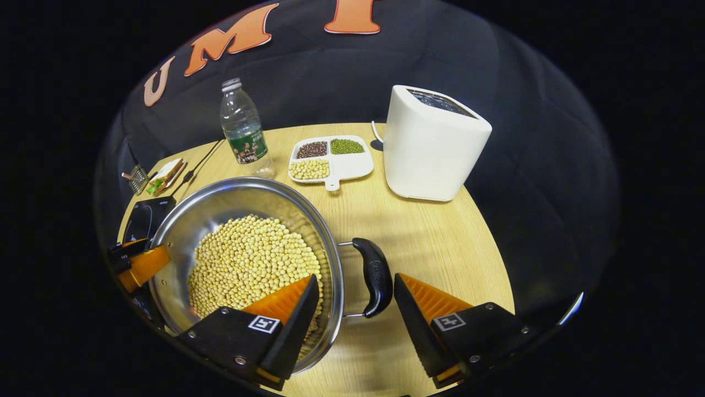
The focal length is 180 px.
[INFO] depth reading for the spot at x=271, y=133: 44.7cm
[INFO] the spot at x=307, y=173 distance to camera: 27.8cm
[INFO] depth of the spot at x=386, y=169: 27.4cm
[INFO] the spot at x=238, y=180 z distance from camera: 19.2cm
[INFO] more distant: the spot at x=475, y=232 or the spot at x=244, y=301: the spot at x=475, y=232
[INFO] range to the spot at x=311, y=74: 36.8cm
